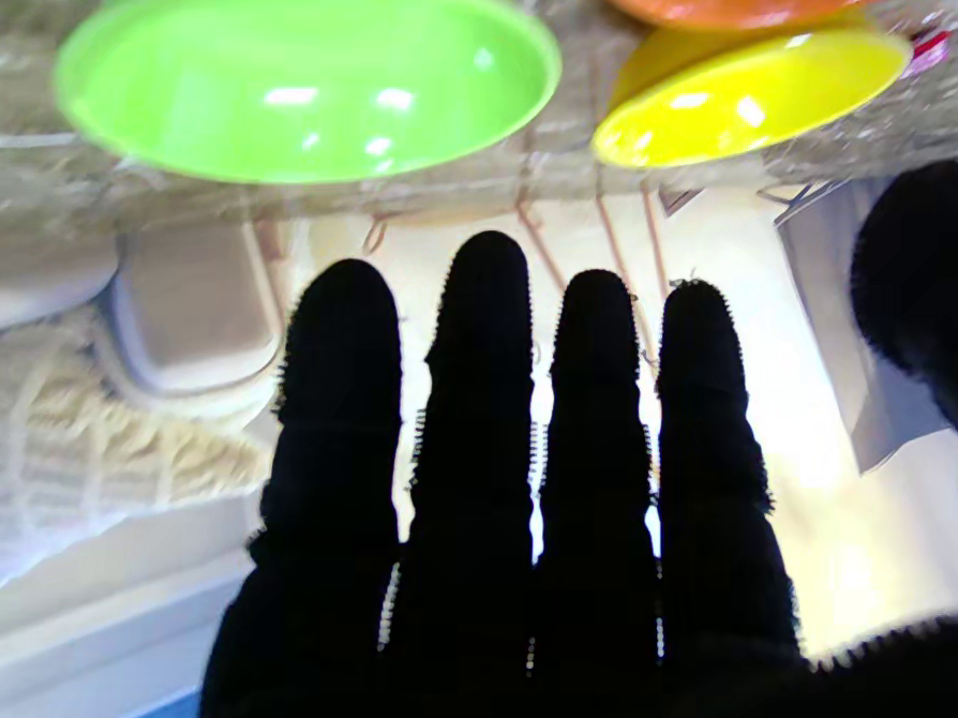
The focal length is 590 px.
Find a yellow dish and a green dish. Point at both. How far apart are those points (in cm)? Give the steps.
Yellow dish: at (766, 84), depth ~ 30.6 cm
Green dish: at (285, 78), depth ~ 20.4 cm
Gap across the image ~ 20.9 cm
Depth gap = 30.6 - 20.4 = 10.2 cm
Total distance = sqrt(gap across the image**2 + depth gap**2) = sqrt(20.9**2 + 10.2**2) = 23.3 cm
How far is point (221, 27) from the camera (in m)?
0.168
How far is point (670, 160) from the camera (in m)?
0.344
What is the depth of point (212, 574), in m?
0.405
